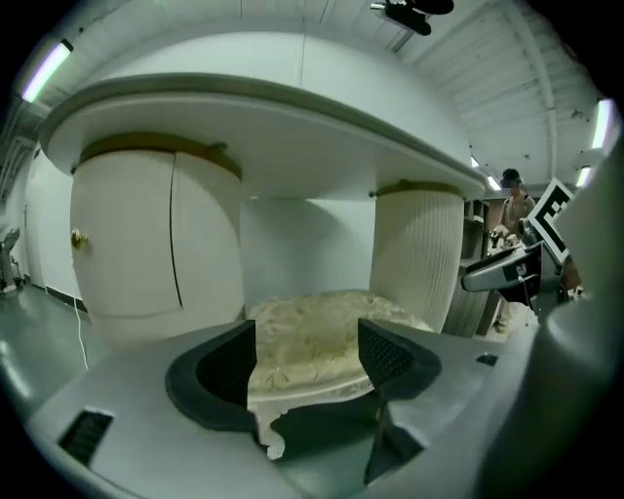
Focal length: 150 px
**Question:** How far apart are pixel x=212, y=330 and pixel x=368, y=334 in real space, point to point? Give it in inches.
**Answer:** 3.5 in.

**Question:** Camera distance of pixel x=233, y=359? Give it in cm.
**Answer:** 5.9 cm.

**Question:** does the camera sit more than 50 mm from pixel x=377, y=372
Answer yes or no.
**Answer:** Yes.

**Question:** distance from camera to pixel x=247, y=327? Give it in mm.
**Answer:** 77 mm.

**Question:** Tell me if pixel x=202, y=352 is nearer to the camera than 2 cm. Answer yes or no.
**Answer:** No.

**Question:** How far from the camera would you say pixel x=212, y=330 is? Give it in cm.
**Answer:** 6.4 cm.

